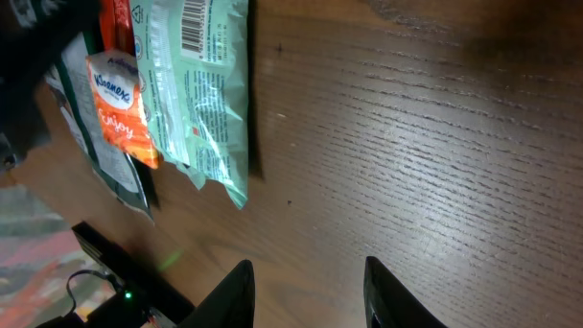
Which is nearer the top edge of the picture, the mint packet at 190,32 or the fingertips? the mint packet at 190,32
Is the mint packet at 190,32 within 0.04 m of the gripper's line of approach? no
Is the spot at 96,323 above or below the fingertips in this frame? below
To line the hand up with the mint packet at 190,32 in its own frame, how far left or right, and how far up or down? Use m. left 0.056 m and up 0.070 m
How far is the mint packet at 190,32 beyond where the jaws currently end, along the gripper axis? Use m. 0.093 m
